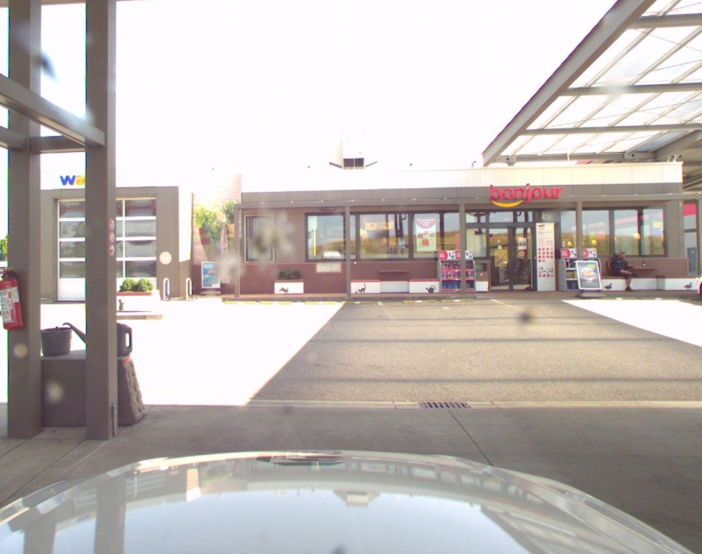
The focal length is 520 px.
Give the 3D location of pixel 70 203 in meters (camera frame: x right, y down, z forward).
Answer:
(-10.92, -2.81, 19.00)

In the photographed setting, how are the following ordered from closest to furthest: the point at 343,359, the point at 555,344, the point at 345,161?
the point at 343,359, the point at 555,344, the point at 345,161

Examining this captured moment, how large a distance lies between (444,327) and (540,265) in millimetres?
9180

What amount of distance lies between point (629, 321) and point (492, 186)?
8.09 meters

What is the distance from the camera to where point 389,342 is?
9.42m

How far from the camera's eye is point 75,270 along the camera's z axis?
64.0ft

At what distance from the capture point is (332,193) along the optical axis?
61.3 feet

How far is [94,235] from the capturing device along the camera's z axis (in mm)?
4188

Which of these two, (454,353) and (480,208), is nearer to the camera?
(454,353)

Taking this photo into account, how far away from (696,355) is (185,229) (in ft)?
47.8

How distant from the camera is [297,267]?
18.7 meters

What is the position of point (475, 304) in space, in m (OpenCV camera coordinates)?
(3.49, 0.75, 15.59)

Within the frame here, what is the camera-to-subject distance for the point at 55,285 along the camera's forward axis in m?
16.7

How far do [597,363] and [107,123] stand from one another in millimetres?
6780

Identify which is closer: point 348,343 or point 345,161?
point 348,343

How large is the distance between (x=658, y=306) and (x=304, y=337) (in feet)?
33.8

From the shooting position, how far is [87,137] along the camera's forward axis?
3852mm

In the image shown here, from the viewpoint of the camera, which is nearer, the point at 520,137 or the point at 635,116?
the point at 635,116

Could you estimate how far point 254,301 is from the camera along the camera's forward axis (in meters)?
16.2

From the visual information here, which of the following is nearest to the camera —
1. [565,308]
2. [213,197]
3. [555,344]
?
[555,344]

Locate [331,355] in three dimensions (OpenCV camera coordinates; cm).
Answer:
(-35, 117, 803)

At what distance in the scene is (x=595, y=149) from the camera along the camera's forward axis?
19188 millimetres

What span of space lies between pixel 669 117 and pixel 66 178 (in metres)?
18.8
